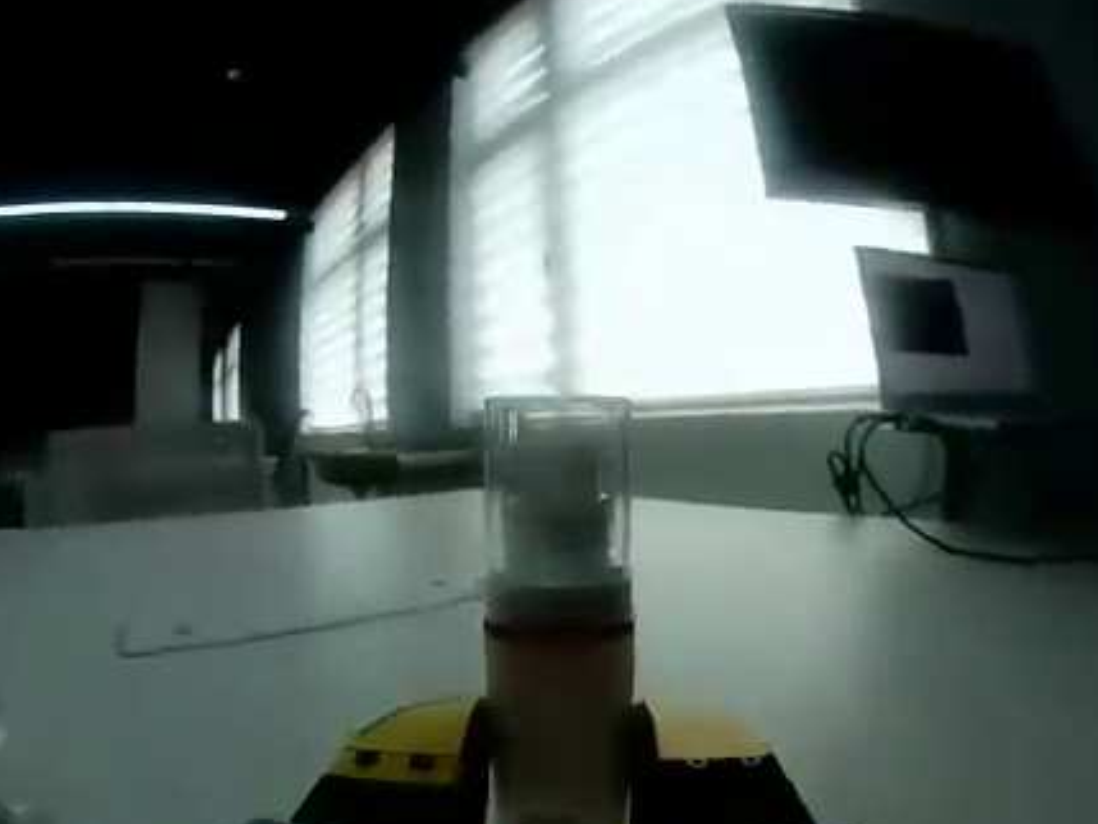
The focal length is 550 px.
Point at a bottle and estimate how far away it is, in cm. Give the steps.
Pixel: (556, 451)
Edge pixels: (487, 655), (633, 655)
Size in pixels = 633 - 487 = 146 px
Physical size: about 2.7 cm
Depth = focal length * physical size / size in pixels = 550 * 2.7 / 146 = 10.2 cm
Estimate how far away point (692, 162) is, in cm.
128.3
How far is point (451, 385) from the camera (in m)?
2.242
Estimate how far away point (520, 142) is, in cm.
185.6
